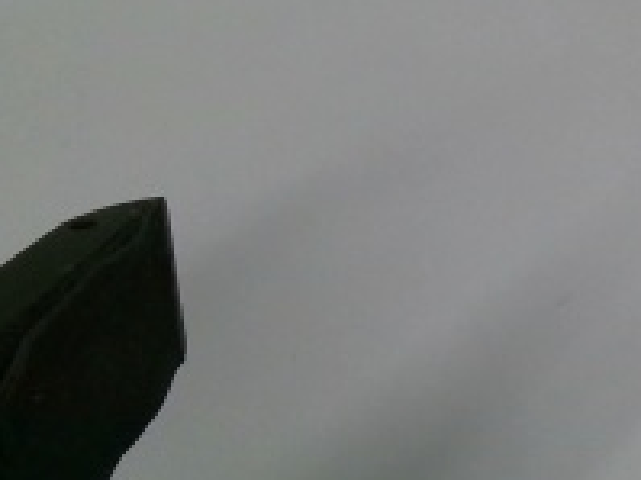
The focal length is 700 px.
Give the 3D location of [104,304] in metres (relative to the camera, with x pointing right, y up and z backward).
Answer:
(-0.023, -0.007, -0.082)

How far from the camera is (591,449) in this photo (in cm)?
16.4

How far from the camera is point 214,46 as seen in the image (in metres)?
0.219

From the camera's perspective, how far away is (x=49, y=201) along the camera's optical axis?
0.193 metres

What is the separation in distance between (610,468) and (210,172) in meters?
0.130

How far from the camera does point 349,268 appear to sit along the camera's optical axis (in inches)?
7.33

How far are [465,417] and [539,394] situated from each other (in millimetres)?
20

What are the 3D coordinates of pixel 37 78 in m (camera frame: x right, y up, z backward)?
(-0.076, 0.045, -0.211)

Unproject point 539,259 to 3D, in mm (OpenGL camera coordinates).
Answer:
(61, -6, -188)

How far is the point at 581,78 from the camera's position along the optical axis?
0.722 ft

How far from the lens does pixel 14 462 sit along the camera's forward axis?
0.224 ft

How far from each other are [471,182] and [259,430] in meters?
0.089

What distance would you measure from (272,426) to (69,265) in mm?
97

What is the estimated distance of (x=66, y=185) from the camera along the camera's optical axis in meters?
0.196

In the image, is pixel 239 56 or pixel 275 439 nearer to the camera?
pixel 275 439

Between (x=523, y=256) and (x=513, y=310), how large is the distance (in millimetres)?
17

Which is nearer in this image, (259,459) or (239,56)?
(259,459)

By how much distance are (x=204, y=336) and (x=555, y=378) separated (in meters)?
0.088

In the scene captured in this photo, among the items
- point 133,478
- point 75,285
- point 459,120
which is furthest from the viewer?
point 459,120

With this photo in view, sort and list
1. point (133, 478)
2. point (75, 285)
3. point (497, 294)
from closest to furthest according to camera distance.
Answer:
point (75, 285)
point (133, 478)
point (497, 294)

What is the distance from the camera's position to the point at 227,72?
0.215 m

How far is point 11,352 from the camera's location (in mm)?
69
